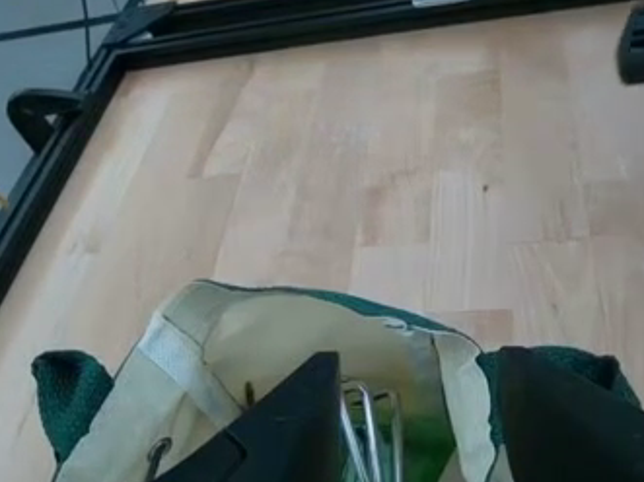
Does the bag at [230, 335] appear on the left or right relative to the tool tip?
Pretty sure it's left.
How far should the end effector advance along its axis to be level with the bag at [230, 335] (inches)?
4 inches forward.
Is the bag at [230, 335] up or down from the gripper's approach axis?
It's down.
